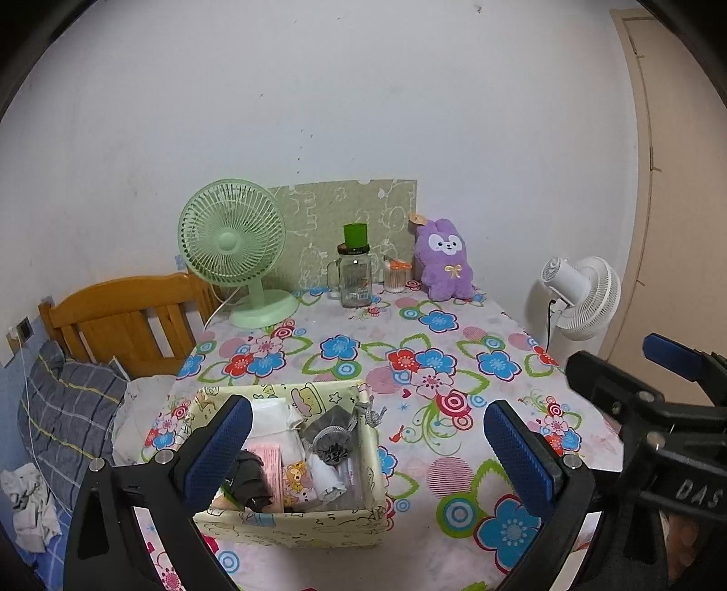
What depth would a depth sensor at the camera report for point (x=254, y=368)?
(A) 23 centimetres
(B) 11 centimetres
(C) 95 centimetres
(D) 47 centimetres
D
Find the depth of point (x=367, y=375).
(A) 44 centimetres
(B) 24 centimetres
A
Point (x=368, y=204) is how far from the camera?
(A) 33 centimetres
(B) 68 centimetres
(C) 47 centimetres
B
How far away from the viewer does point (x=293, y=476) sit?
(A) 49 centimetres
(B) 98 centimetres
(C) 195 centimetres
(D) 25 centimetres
D
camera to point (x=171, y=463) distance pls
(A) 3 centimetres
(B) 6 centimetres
B
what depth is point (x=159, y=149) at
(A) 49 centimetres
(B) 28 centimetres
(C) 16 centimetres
A
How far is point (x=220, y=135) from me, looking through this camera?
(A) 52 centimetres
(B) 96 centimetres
A
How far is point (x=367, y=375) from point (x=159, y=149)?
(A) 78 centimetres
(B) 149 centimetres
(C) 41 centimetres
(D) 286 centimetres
A
